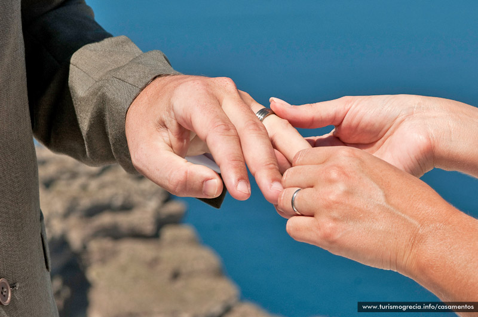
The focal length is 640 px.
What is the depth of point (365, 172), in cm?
48.8
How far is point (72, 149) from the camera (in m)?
0.575
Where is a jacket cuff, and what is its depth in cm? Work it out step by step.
Location: (128, 94)
Edge pixels: (113, 154), (147, 52)
Size in the image = sqrt((147 - 113)**2 + (154 - 52)**2) = 108 px
Physical size ~ 9.0 cm
Distance = focal length * physical size / size in the image = 640 * 9.0 / 108 = 53.3 cm
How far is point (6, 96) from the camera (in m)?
0.460
